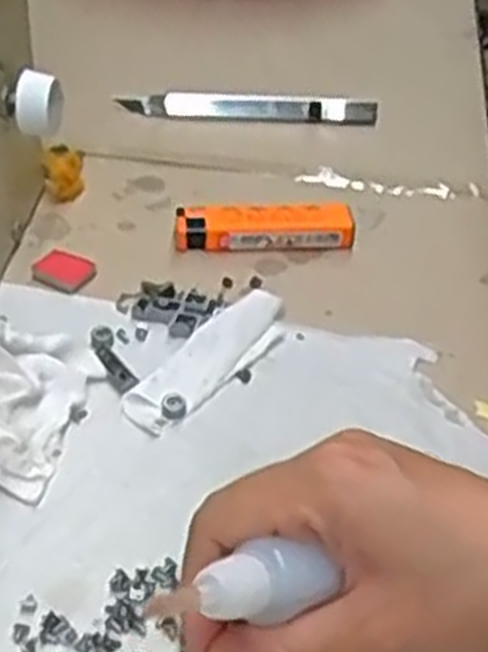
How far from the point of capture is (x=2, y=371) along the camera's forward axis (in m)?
0.377

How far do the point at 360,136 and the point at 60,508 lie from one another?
0.973 feet

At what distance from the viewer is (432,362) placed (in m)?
0.420

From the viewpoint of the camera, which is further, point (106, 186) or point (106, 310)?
point (106, 186)

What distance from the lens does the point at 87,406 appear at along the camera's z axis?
0.393 meters

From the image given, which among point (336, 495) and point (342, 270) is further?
point (342, 270)

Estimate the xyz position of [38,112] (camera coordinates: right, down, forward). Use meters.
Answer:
(-0.082, -0.085, 0.428)

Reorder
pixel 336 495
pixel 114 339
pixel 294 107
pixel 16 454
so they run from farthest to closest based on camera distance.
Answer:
pixel 294 107 > pixel 114 339 > pixel 16 454 > pixel 336 495

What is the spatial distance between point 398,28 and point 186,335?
346 millimetres

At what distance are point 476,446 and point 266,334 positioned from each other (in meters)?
0.096

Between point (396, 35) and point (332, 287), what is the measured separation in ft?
0.917

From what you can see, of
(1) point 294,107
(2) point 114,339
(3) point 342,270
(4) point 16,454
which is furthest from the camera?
(1) point 294,107

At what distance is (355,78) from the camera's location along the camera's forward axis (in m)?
0.628

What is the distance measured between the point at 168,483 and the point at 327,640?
0.108m

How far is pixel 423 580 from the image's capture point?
263 mm

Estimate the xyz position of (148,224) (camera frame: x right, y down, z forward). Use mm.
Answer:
(-44, -46, 491)

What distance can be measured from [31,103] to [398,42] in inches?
12.32

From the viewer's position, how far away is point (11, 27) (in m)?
0.436

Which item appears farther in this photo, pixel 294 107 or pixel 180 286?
pixel 294 107

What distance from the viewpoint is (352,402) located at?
0.397 m

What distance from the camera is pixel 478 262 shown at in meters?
0.477

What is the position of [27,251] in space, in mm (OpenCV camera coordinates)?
(-96, -33, 470)

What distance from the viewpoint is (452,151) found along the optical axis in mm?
556
